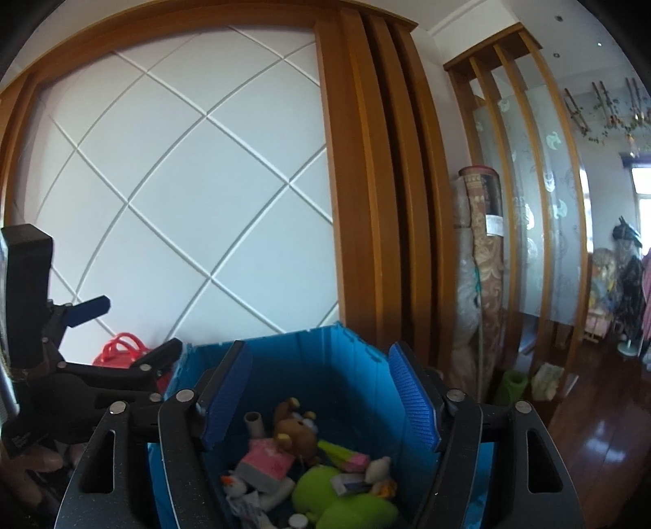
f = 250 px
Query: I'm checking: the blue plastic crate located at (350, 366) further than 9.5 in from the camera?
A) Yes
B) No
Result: A)
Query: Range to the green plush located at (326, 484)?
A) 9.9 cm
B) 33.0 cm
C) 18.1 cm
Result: B)
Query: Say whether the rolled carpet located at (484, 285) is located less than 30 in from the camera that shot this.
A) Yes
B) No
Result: B)
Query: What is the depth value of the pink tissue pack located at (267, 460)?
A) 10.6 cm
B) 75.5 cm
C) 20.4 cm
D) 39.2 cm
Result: D)
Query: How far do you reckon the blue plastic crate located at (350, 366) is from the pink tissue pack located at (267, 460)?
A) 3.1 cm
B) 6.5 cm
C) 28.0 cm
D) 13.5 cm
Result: C)
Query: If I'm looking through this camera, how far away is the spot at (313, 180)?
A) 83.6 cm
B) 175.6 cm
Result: A)
